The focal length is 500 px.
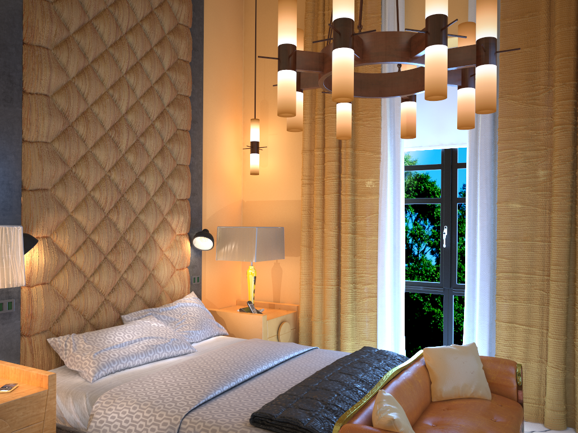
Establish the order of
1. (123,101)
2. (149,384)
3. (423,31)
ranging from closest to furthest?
(423,31)
(149,384)
(123,101)

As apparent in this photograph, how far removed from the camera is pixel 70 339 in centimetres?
310

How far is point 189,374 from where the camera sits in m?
2.81

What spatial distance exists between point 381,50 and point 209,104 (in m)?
2.77

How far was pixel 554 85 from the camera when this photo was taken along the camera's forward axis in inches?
143

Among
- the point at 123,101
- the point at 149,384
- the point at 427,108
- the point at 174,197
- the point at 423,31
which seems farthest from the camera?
the point at 427,108

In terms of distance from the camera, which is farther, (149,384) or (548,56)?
(548,56)

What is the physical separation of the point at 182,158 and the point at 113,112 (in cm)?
78

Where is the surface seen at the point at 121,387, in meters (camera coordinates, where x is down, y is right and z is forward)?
(0.87, -0.91, 2.71)

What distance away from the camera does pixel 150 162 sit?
3896 millimetres

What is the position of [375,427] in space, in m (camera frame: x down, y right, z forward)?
(0.84, 0.36, 2.10)

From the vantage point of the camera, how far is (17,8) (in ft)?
9.72

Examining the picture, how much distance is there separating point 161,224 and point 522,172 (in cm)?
280

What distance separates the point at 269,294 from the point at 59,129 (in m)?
2.54

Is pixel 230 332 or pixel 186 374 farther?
pixel 230 332

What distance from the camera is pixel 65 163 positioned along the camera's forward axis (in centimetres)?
323

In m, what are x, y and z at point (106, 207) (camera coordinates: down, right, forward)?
(-0.14, -1.28, 3.51)

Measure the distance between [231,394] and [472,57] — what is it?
6.65 ft

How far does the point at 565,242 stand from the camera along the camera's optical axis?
352 centimetres

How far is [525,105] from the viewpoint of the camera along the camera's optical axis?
12.2 feet

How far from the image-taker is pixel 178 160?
4165 mm

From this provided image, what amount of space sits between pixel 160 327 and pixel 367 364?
4.80ft

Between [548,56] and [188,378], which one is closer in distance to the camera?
[188,378]
